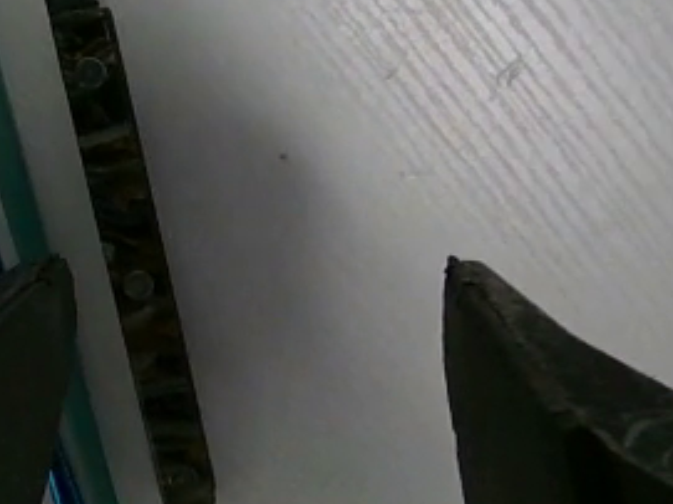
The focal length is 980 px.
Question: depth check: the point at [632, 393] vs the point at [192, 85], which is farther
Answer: point at [192, 85]

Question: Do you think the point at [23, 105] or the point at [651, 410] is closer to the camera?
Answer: point at [651, 410]

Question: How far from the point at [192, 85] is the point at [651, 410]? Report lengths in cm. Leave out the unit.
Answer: 13.8

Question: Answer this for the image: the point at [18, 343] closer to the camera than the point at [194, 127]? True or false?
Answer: true

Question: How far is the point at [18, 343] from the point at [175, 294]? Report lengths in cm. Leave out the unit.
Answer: 9.8

